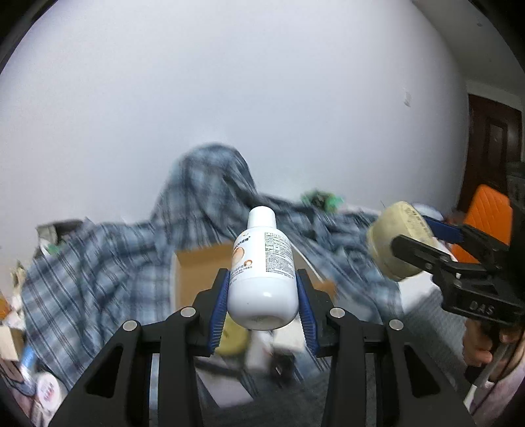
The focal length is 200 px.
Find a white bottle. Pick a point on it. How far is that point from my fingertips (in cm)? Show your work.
Where the fingertips would meet: at (261, 274), depth ≈ 13.1 cm
White bottle: at (263, 300), depth ≈ 8.9 cm
Forward = object depth - fingertip depth = 8.9 - 13.1 = -4.2 cm
Right of the fingertips ≈ 0.1 cm
Down from the fingertips ≈ 0.2 cm
Total distance = √(forward² + right² + down²) = √((-4.2)² + 0.1² + 0.2²) = 4.2 cm
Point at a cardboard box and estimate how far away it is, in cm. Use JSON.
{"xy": [194, 269], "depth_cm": 40.2}
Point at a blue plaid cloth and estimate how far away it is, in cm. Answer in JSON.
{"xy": [108, 276], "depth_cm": 30.6}
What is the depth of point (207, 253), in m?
0.42
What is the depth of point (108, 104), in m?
0.34
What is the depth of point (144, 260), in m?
0.38
